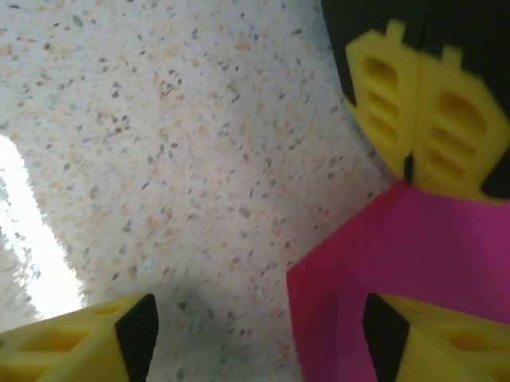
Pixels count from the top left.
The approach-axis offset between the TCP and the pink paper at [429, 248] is 4 cm.
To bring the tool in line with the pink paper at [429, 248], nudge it right.
